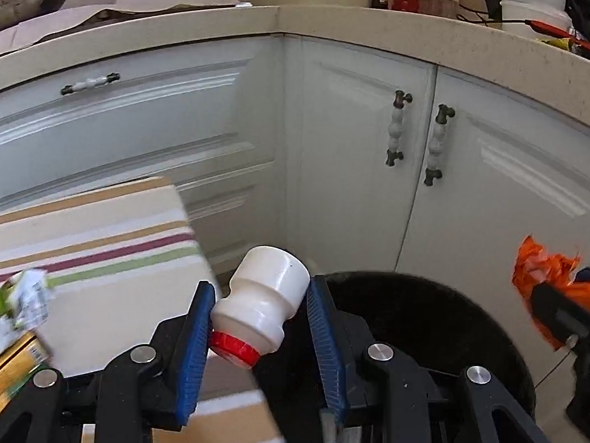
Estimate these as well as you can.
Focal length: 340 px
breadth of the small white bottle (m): 0.021
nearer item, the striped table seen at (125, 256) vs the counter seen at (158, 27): striped table
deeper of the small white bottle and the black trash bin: black trash bin
